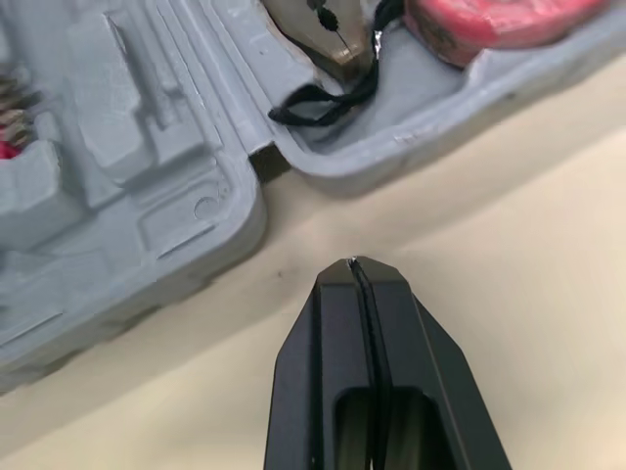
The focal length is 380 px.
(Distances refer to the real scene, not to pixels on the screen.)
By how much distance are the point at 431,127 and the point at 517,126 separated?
36mm

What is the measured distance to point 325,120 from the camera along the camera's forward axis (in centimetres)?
10.3

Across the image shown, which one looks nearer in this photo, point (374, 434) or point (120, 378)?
point (374, 434)

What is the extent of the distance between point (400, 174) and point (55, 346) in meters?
0.102

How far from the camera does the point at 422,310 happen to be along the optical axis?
0.237 feet

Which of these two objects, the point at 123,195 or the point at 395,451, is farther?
the point at 123,195

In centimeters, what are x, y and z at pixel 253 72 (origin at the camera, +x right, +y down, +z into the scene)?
(-1.7, -4.7, 10.8)

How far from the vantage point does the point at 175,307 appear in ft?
0.370

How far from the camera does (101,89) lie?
0.391 feet

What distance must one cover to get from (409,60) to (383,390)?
9.8 cm

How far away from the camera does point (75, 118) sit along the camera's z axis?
0.130 metres

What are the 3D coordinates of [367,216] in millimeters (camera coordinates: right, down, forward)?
(16, -6, 108)

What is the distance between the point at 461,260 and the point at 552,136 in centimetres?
4.5

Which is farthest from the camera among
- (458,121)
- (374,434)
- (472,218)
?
(472,218)

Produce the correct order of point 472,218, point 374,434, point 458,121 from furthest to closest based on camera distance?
point 472,218 → point 458,121 → point 374,434

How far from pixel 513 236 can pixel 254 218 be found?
0.235 feet

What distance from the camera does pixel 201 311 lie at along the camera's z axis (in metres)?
0.113

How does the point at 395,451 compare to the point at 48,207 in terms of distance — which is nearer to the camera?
the point at 395,451

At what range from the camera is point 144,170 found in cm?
11.4

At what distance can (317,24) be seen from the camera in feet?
0.360

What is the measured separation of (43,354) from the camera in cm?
9.9

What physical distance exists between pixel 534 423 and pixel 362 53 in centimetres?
10.5

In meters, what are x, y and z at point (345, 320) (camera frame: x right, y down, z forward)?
(0.006, 0.014, 0.067)
